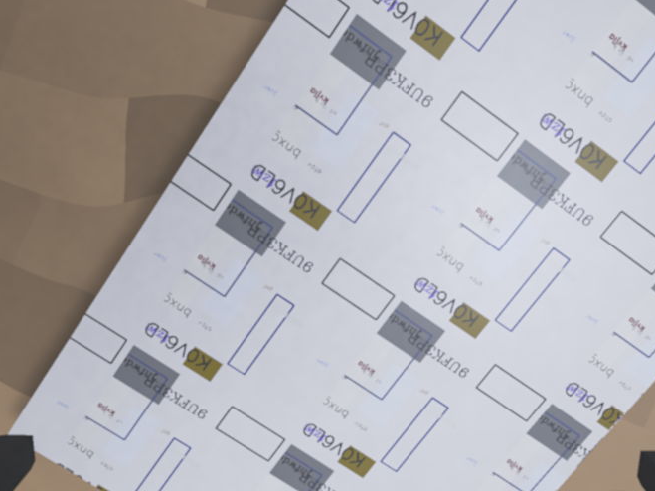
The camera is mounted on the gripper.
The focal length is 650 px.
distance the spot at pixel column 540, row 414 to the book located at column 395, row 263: 0.064 metres
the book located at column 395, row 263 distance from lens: 0.181 metres
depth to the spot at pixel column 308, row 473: 0.196 metres
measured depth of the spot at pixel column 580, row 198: 0.177 metres
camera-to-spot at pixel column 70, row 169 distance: 0.186 metres
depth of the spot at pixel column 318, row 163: 0.175 metres
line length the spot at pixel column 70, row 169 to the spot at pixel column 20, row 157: 0.014 metres
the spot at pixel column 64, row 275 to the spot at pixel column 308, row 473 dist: 0.095 metres
